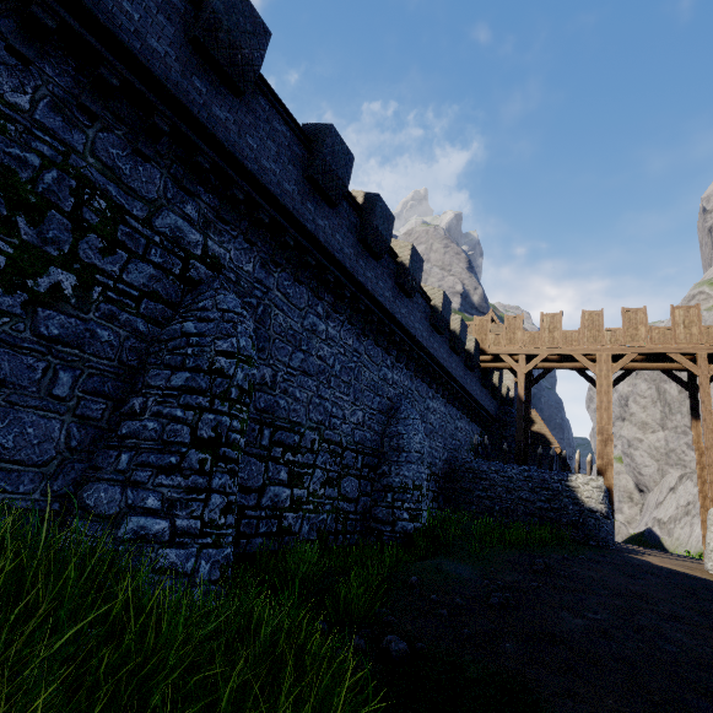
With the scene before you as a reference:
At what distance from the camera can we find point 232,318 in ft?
26.6

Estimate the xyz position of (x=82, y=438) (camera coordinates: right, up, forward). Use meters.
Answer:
(-4.61, -1.38, 6.54)

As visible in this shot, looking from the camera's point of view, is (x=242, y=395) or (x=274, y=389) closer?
(x=242, y=395)

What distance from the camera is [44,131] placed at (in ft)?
19.9

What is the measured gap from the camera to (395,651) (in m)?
6.15

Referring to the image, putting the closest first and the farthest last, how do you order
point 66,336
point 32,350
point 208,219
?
point 32,350, point 66,336, point 208,219

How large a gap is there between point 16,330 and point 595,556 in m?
18.2

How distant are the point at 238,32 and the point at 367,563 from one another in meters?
12.5

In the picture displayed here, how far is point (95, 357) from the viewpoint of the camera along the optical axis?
6.70 meters

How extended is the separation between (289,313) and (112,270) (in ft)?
15.6

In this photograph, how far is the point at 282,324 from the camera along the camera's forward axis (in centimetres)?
1076

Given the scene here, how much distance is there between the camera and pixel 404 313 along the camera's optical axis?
16369mm

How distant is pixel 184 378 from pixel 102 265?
2414 mm

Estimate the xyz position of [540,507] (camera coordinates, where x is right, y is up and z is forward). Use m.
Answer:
(8.99, -7.39, 19.46)

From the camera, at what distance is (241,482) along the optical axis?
947 cm

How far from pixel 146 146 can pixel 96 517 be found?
6601 mm

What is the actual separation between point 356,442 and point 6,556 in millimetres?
11983

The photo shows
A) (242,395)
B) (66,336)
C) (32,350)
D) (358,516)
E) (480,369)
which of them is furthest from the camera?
(480,369)

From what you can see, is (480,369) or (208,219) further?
(480,369)

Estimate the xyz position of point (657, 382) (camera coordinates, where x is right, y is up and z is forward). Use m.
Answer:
(38.74, -3.32, 51.44)

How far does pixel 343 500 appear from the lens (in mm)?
13274

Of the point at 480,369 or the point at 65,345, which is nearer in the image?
the point at 65,345

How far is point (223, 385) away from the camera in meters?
7.39
